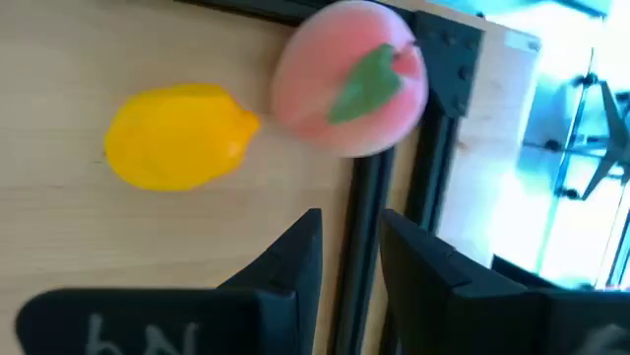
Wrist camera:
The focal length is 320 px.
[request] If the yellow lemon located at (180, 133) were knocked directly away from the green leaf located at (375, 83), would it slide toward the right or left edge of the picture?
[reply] Left
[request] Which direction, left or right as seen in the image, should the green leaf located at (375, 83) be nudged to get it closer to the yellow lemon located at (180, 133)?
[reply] Left
